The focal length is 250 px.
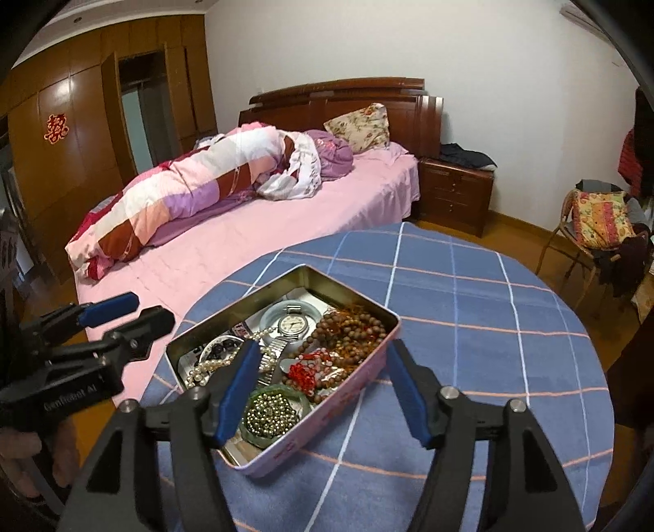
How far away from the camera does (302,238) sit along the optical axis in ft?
2.478

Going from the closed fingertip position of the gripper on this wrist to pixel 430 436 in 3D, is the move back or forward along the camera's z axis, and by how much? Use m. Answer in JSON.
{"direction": "back", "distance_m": 0.071}

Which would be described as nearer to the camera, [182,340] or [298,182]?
[182,340]

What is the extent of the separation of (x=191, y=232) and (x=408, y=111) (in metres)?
1.623

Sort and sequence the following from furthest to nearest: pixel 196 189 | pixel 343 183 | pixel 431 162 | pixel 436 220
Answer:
1. pixel 436 220
2. pixel 431 162
3. pixel 343 183
4. pixel 196 189

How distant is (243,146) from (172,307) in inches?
28.13

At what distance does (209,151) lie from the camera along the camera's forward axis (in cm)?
86.9

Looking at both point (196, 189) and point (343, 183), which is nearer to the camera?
point (196, 189)

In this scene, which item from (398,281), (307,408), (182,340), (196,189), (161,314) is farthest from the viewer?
(196,189)

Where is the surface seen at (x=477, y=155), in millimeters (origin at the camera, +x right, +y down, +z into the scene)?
(1157, -910, 1397)

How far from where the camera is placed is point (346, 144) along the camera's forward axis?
1.247 metres

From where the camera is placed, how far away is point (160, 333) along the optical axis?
0.138 metres

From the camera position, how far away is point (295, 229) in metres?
0.798

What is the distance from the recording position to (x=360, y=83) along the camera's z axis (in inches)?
59.29

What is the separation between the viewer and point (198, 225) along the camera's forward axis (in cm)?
90.8

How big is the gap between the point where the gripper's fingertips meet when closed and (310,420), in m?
0.079

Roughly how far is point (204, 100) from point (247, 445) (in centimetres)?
350.7

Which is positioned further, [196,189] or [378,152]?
[378,152]

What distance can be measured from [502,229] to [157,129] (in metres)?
3.891

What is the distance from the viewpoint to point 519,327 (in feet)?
0.792

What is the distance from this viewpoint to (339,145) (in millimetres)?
1211

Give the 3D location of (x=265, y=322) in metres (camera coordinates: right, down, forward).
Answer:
(-0.062, 0.049, 0.280)

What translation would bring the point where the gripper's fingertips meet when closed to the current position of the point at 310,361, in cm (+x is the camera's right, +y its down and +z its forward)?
(-0.9, 4.5, 11.1)

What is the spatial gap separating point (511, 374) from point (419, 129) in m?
1.765

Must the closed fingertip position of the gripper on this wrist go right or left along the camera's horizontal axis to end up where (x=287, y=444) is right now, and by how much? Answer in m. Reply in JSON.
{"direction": "left", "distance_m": 0.024}

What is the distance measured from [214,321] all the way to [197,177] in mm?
823

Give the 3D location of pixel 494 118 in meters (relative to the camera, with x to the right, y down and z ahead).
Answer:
(1.306, -1.195, 1.222)
